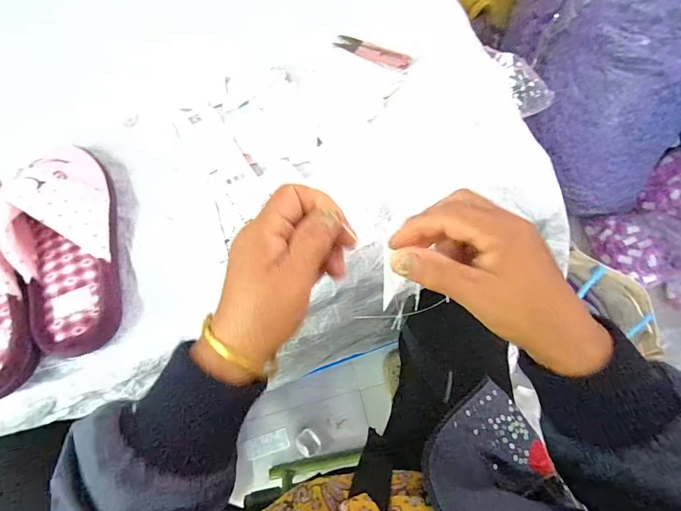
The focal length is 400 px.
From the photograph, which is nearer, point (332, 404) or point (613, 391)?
point (613, 391)

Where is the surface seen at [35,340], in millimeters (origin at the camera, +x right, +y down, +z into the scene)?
(-273, 76, 360)

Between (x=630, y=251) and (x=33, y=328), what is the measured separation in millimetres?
1044

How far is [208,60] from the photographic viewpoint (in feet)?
1.750

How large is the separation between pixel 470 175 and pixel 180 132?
340 millimetres

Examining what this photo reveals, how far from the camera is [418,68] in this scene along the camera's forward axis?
1.627 ft

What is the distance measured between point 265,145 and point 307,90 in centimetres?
9.3

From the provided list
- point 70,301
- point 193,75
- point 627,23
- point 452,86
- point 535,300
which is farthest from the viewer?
point 627,23

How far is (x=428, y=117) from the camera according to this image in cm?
45.0

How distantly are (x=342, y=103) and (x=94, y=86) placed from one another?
0.333m

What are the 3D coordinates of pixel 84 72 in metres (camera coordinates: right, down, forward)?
(-0.348, -0.249, 0.547)

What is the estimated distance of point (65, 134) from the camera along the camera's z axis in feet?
1.597

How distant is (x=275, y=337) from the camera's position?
0.254 meters

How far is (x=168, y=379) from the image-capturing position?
0.856 feet

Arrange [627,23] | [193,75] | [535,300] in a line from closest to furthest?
[535,300]
[193,75]
[627,23]

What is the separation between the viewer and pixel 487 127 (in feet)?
1.448

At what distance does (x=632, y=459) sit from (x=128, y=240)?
0.465 metres

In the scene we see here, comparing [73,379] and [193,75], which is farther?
[193,75]

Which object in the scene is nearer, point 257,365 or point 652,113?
point 257,365

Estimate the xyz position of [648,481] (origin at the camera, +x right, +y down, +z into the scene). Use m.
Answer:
(0.182, 0.134, 0.237)

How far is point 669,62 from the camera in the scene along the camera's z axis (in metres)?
0.698

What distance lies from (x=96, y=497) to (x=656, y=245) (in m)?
1.025

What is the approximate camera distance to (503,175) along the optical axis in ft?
1.418
